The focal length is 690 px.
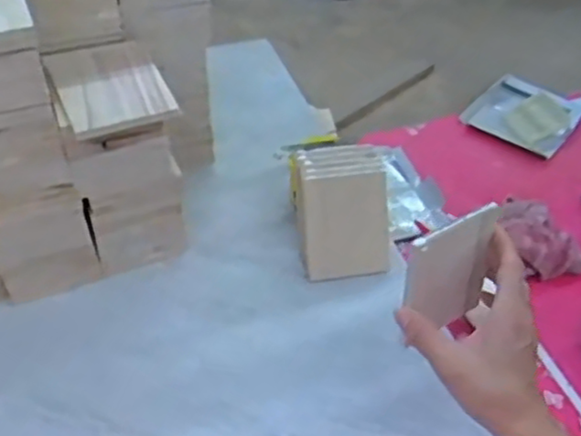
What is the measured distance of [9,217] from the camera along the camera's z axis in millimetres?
620

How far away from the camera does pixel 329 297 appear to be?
2.307 ft

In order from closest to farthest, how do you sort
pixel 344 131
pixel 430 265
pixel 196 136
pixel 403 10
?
pixel 430 265, pixel 196 136, pixel 344 131, pixel 403 10

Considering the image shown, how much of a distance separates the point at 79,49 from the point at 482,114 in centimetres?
56.6

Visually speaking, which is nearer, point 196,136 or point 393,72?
point 196,136

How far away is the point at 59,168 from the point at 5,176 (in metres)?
0.043

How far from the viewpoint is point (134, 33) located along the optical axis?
0.678m

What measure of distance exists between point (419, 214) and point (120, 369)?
0.386 meters

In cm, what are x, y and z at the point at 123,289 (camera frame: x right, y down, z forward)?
(-16.8, 7.2, 69.9)

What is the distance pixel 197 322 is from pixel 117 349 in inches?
3.08

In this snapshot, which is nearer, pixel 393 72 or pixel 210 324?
pixel 210 324

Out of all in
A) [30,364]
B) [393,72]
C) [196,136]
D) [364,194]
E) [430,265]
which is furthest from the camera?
[393,72]

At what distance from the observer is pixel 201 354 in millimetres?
658

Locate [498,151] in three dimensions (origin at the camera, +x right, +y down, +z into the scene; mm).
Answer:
(282, -90, 920)

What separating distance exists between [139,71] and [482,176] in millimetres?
477

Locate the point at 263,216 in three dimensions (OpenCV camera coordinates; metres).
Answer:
(-0.032, -0.002, 0.795)

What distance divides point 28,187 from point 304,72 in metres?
0.512

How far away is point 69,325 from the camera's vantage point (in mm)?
664

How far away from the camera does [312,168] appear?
2.312 feet

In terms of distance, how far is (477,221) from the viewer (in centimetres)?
51.9

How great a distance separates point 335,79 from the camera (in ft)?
3.239

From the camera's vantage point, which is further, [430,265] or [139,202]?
[139,202]

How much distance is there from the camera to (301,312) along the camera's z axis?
0.692 m
